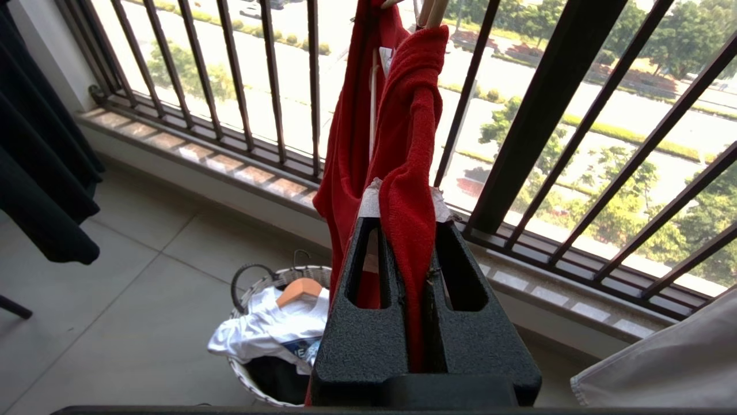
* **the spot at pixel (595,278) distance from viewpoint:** 1014 mm.
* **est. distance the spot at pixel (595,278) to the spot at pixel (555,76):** 591 mm.
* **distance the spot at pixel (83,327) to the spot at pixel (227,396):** 547 mm.
